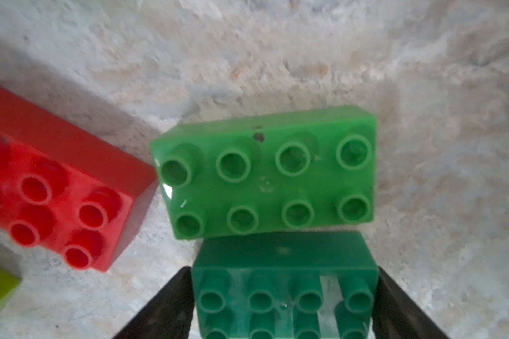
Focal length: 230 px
1. Per the end effector's camera, does it need to go up or down to point at the green brick seen at (279, 171)?
Up
